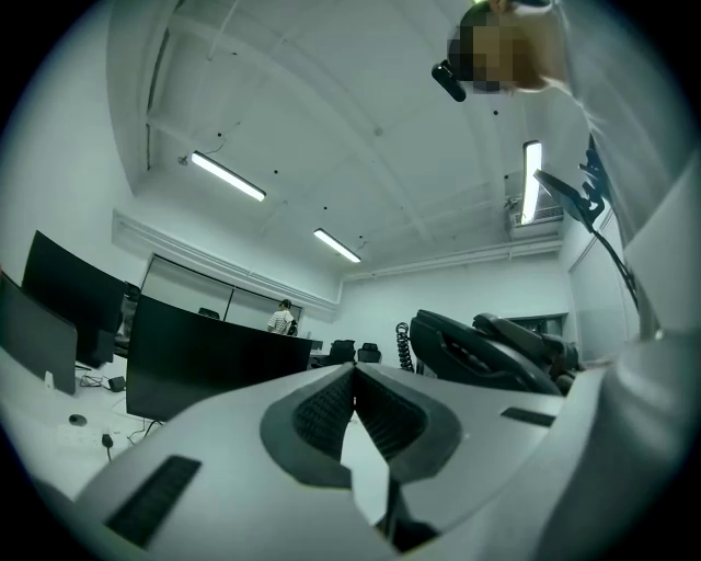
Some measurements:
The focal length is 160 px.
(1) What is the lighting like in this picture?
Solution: The room is lit by bright, long ceiling lights, and the image has a cool, greenish tint.
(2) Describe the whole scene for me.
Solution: This is a wide fisheye view of a white-walled office, seen from just behind a gripper with dark textured jaws. Dark monitors stand on the left and a black desk phone sits on the right. A person with a blurred-out face leans in at the top right, and another person stands in the background.
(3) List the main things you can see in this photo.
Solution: Gripper jaws, monitors, desk phone, ceiling lights, chairs, cables, two people
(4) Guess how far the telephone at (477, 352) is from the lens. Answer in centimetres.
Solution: Roughly 11 cm
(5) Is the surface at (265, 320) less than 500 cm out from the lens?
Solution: Yes
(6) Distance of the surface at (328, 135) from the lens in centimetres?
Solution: Roughly 169 cm
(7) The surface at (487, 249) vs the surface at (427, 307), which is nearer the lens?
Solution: The surface at (487, 249)
